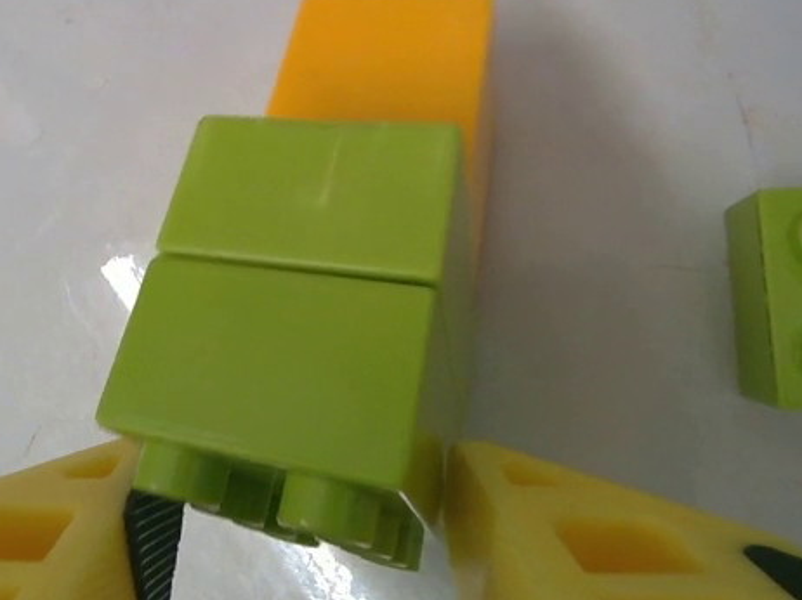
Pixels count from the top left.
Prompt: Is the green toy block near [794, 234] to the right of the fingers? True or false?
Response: True.

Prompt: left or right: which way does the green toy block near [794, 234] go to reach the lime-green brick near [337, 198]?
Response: Left.

